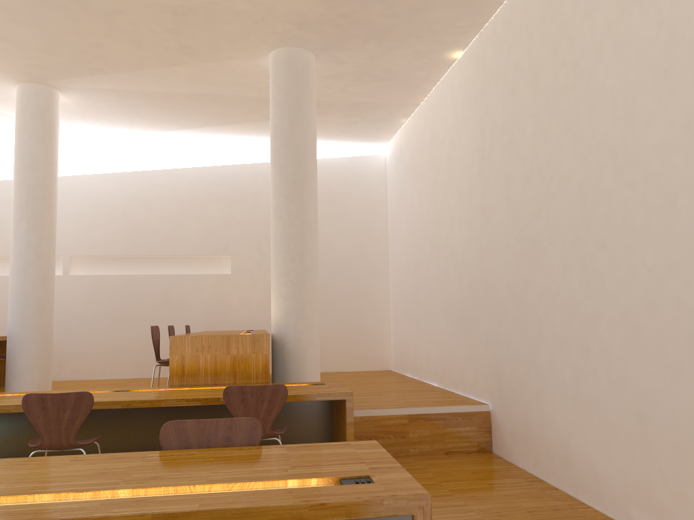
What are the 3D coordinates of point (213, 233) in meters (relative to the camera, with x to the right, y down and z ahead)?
(-1.85, -0.37, 8.32)

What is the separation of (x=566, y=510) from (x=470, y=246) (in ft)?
8.22

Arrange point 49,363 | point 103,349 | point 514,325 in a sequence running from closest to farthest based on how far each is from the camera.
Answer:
point 514,325 < point 49,363 < point 103,349

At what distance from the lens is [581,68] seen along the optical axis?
3483 mm

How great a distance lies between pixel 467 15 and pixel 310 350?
304 cm

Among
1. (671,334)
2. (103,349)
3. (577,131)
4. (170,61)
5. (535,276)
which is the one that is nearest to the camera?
(671,334)

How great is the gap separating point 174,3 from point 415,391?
13.3ft

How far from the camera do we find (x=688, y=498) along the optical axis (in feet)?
8.63

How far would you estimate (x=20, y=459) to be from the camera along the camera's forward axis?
212cm

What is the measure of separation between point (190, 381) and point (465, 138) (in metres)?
3.16

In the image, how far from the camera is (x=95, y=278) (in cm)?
803

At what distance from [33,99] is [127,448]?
3.99m

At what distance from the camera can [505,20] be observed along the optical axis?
4.54m

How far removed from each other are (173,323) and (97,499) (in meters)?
6.64

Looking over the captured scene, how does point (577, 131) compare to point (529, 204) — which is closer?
point (577, 131)

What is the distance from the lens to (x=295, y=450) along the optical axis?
217 cm

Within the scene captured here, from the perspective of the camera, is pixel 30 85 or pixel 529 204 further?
pixel 30 85

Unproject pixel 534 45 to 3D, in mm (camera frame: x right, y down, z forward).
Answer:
(1272, -1461, 4080)

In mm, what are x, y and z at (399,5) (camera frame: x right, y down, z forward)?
(408, -1975, 4665)

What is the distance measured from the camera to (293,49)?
213 inches

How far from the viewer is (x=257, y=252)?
838 centimetres

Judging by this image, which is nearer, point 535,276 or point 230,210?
point 535,276

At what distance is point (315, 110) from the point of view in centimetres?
551
